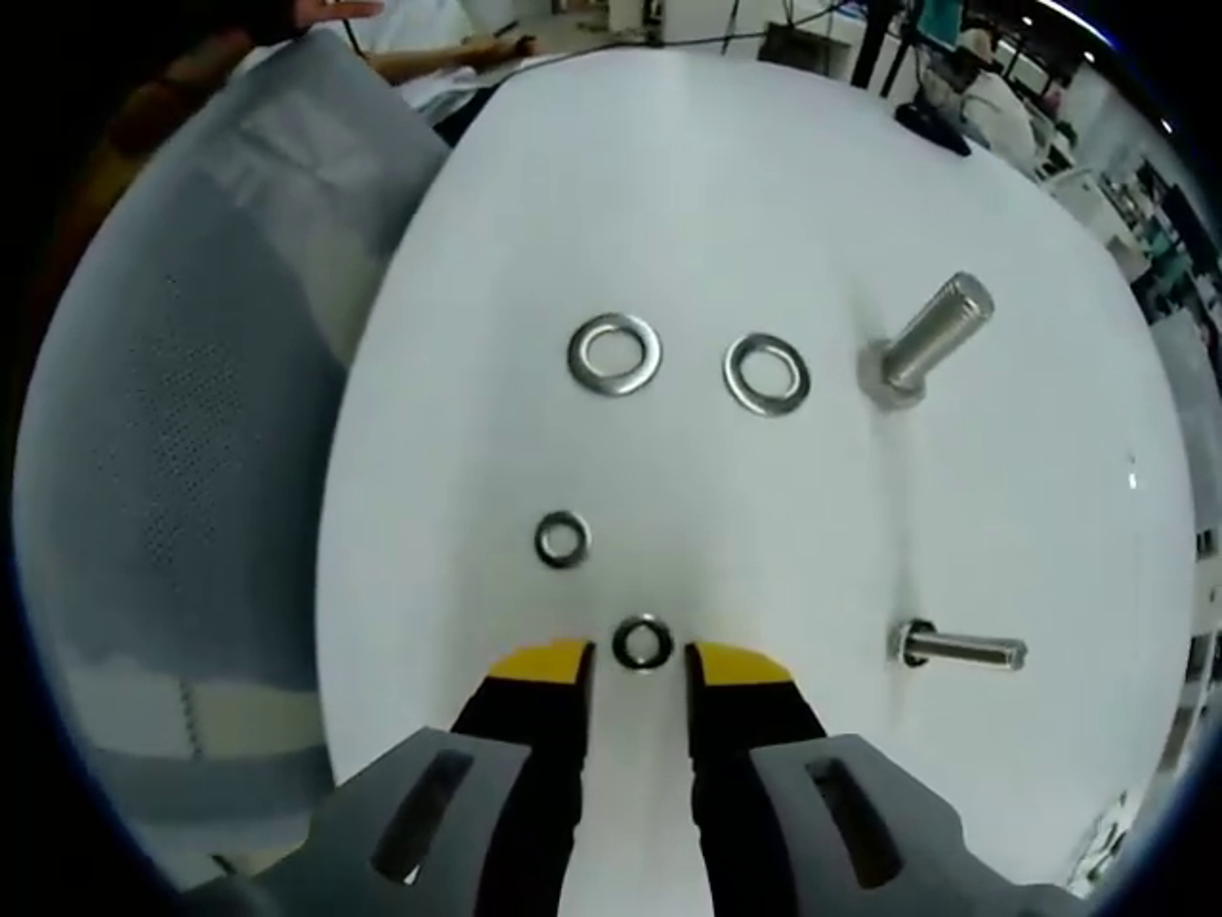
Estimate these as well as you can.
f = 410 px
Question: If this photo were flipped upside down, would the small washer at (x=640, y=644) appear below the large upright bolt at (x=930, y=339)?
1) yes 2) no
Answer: 2)

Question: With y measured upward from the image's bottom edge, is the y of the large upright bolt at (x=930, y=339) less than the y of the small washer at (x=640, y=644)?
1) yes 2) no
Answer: 2)

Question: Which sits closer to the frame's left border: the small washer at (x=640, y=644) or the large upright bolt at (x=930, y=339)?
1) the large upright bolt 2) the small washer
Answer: 2)

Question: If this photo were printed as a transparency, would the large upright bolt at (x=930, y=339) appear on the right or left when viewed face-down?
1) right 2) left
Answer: 2)

